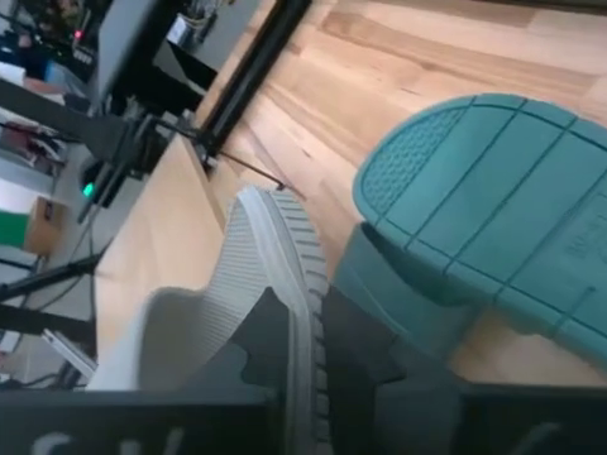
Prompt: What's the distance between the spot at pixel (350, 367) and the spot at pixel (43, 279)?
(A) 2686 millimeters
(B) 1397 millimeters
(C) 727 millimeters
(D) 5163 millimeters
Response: (C)

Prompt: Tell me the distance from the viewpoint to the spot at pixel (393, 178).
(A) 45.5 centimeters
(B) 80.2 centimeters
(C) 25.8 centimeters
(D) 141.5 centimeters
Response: (C)

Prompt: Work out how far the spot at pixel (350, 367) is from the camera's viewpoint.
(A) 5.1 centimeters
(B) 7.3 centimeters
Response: (B)

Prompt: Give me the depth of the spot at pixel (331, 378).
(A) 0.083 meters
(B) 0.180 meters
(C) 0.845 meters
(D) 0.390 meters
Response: (A)

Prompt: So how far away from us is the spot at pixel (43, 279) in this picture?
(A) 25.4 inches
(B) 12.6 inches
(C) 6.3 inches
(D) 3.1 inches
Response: (A)

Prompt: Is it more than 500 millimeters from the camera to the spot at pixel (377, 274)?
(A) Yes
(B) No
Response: (B)

